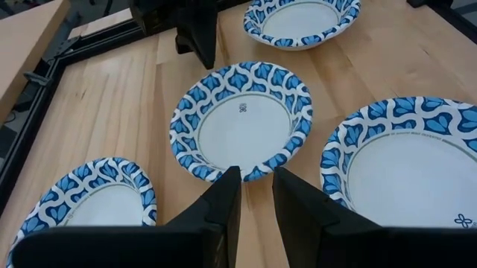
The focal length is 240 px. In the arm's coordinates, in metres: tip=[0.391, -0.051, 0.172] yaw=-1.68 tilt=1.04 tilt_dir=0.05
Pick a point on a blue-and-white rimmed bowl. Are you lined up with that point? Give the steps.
Blue-and-white rimmed bowl: pixel (241, 121)
Where the gripper would land, going straight down: (297, 258)
Error right in the picture ≈ -0.052 m
Error up in the picture ≈ 0.181 m
Picture right, in the arm's axes = (cos(yaw), sin(yaw)) = (cos(-1.68), sin(-1.68)) = (-0.109, -0.994)
Picture up, in the arm's axes = (-sin(yaw), cos(yaw)) = (0.994, -0.109)
Move = error right · picture right + error up · picture up = -0.052 · (-0.109, -0.994) + 0.181 · (0.994, -0.109) = (0.186, 0.032) m
Target = tip + move = (0.391, -0.051) + (0.186, 0.032) = (0.577, -0.019) m
Length of the move = √(0.186² + 0.032²) = 0.189 m
Lined up (within 0.02 m)? 0.189 ≥ 0.02, so no
